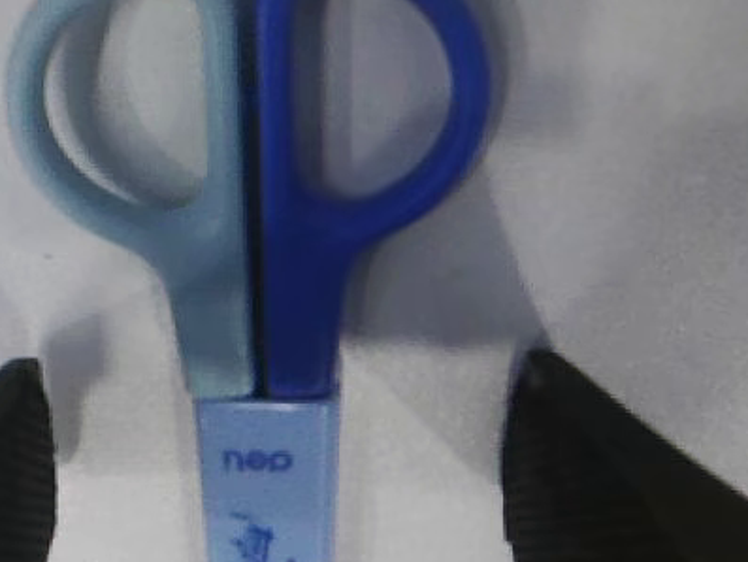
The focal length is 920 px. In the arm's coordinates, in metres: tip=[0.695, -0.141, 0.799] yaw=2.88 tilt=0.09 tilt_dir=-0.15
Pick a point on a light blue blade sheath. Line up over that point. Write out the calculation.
Light blue blade sheath: at (268, 506)
Spot straight below the gripper: (274, 380)
Offset right in the image ≈ -0.001 m
Offset up in the image ≈ -0.014 m
Image right, in the arm's axes = (cos(yaw), sin(yaw)) = (cos(2.88), sin(2.88)) = (-0.966, 0.259)
Image up, in the arm's axes = (-sin(yaw), cos(yaw)) = (-0.259, -0.966)
Move = offset right × image right + offset up × image up = -0.001 × (-0.966, 0.259) + (-0.014) × (-0.259, -0.966) = (0.005, 0.013) m
New position = tip + move = (0.695, -0.141) + (0.005, 0.013) = (0.700, -0.128) m
Distance to move = √(0.005² + 0.013²) = 0.014 m
Lined up before moving (within 0.02 m)? 0.014 < 0.02, so yes
